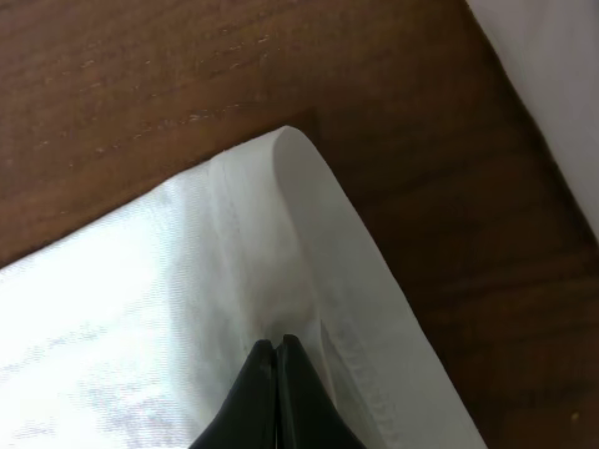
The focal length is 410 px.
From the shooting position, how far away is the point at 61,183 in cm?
11.3

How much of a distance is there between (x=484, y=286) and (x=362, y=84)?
5.4 cm

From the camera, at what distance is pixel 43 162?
4.52 inches

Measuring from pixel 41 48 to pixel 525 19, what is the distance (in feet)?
0.426

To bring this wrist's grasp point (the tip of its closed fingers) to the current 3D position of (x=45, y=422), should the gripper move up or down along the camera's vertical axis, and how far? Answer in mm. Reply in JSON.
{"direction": "down", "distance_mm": 23}

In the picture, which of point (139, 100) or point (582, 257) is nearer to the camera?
point (582, 257)

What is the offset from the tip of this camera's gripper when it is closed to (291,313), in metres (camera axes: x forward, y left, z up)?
(0.002, -0.004, 0.013)

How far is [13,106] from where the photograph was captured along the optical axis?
0.118 m

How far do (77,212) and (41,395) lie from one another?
5.4 cm

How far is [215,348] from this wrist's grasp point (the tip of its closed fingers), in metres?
0.017

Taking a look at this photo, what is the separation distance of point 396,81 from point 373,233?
3.6 cm

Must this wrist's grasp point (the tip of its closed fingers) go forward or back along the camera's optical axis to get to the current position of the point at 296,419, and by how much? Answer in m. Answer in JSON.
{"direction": "back", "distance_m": 0.035}

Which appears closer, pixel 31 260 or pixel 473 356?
pixel 473 356

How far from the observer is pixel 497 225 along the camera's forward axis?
3.58 inches

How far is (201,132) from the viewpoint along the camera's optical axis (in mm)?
105

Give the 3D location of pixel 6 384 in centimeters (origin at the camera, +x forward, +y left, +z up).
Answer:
(11.5, 8.7, -4.8)

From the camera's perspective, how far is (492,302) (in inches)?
3.56

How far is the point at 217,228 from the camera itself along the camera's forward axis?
10.1 centimetres

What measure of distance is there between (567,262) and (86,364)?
0.122 metres

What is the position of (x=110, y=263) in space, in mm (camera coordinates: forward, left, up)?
(108, 52, -11)

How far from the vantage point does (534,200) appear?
9.0cm

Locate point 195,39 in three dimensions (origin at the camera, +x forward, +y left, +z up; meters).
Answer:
(0.107, 0.028, 0.050)

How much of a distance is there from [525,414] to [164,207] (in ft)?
0.316

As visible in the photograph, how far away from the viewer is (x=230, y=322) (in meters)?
0.101

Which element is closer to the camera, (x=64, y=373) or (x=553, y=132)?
(x=553, y=132)
